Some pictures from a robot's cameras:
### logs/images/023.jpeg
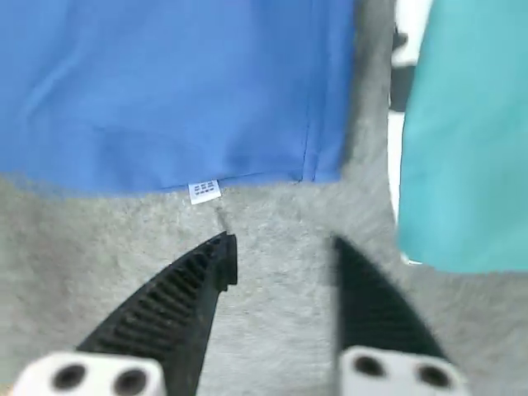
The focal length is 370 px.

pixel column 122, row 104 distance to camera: 18.3 cm
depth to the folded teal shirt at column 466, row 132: 14.4 cm
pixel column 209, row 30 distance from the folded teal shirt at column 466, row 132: 11.5 cm
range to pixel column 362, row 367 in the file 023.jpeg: 7.6 cm
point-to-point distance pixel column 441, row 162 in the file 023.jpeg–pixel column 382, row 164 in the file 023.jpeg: 4.2 cm
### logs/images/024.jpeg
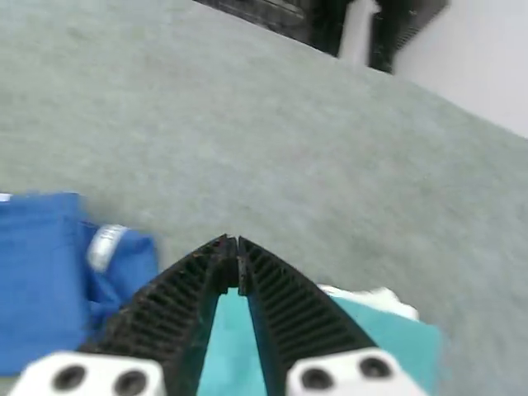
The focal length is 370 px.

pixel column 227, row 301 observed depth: 24.2 cm
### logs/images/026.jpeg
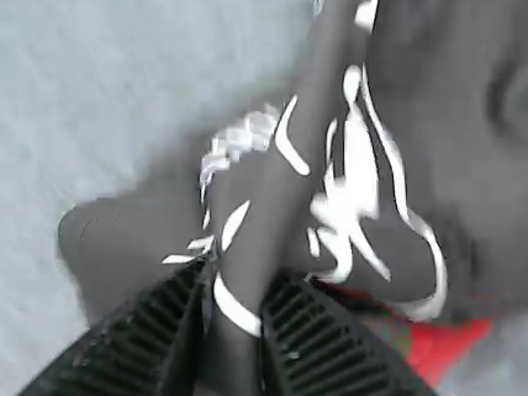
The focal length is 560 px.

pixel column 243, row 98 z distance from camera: 26.2 cm
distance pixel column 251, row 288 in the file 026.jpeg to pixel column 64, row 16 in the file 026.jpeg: 20.1 cm
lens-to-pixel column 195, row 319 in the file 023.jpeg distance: 9.4 cm
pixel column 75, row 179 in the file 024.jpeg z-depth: 26.6 cm
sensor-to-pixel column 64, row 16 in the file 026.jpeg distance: 26.2 cm
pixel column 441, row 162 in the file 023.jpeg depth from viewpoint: 14.8 cm
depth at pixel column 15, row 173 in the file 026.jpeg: 26.8 cm
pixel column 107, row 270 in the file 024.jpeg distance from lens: 25.1 cm
